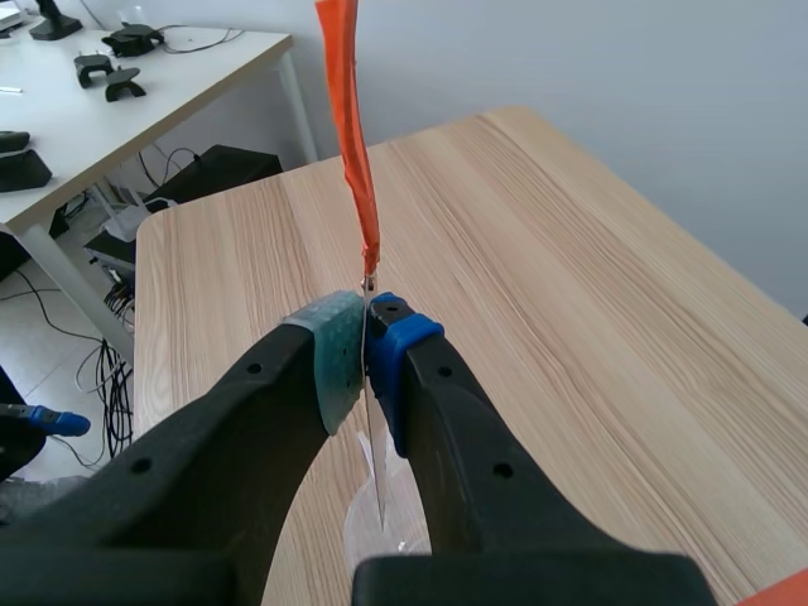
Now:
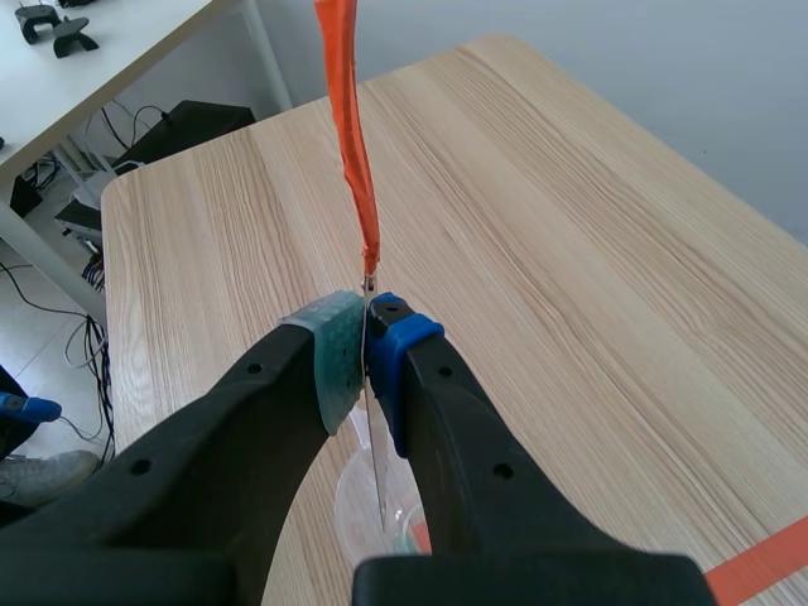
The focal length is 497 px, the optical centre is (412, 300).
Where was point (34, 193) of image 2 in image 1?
[63, 222]
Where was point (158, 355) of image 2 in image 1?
[180, 382]
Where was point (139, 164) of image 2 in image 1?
[169, 202]
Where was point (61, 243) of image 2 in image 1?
[87, 270]
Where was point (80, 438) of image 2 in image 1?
[79, 464]
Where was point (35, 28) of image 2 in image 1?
[90, 74]
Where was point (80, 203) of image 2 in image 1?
[109, 234]
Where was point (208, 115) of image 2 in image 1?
[238, 160]
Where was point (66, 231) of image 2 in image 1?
[93, 260]
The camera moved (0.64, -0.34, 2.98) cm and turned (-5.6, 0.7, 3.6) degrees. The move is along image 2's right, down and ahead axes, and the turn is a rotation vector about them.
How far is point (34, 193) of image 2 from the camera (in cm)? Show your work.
Same point in image 1: (63, 222)
Lens distortion: small
Corrected for the turn = (63, 222) rotated by (5.6, -0.7, -3.6) degrees = (41, 194)
Parallax in x = 41 - 34 = 7 px, too small to triangulate
Estimated depth ~ 200.1 cm
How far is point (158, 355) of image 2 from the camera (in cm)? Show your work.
Same point in image 1: (180, 382)
Lens distortion: small
Corrected for the turn = (180, 382) rotated by (5.6, -0.7, -3.6) degrees = (180, 348)
Parallax in x = 180 - 158 = 22 px
Pixels from centre = 180 - 412 = -232 px
Depth = (focal length * move right - pixels from centre * move ahead) / parallax = (497 * 0.64 - (-232) * 2.98) / 22 = (318.08 - (-691.36)) / 22 = 1009.44 / 22 = 45.9 cm
